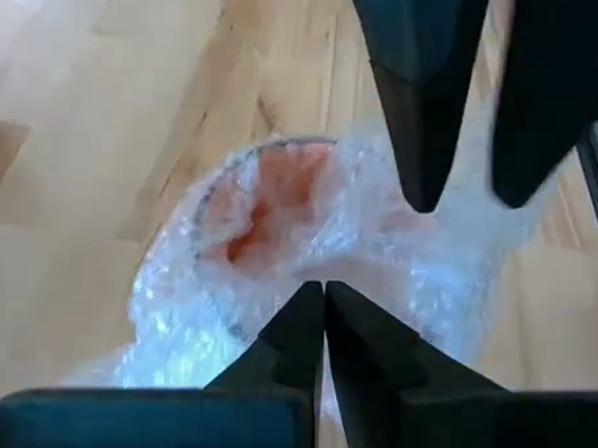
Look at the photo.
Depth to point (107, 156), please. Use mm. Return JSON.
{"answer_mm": 268}

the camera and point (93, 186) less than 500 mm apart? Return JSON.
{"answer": true}

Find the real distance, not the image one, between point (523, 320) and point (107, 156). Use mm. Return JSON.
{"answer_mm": 273}

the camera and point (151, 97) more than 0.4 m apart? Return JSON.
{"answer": false}

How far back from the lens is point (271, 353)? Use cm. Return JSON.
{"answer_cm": 6.7}

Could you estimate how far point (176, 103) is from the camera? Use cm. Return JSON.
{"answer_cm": 29.8}

